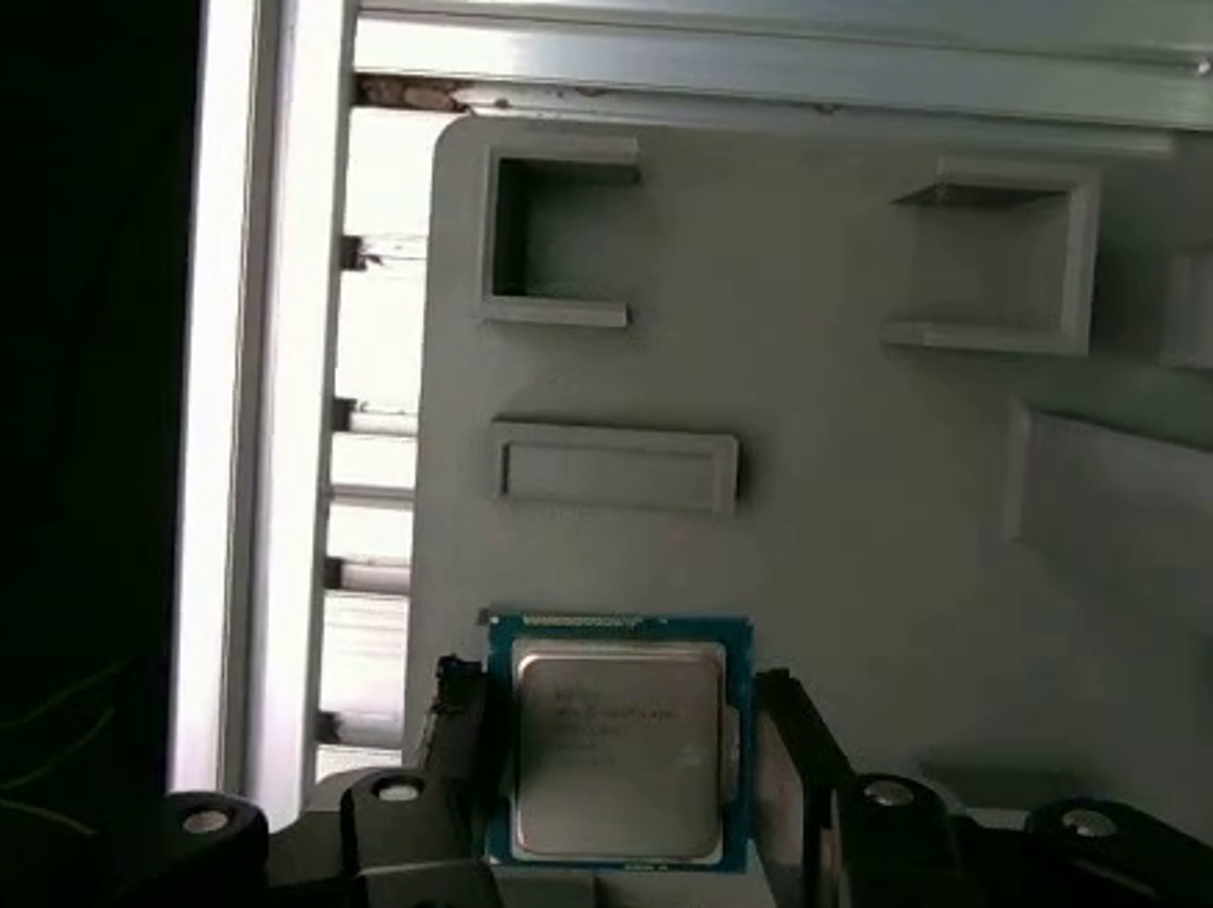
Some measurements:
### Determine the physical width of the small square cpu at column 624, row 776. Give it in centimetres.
~3 centimetres

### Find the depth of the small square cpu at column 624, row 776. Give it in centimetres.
~15 centimetres

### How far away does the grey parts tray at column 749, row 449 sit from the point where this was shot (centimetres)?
~26 centimetres

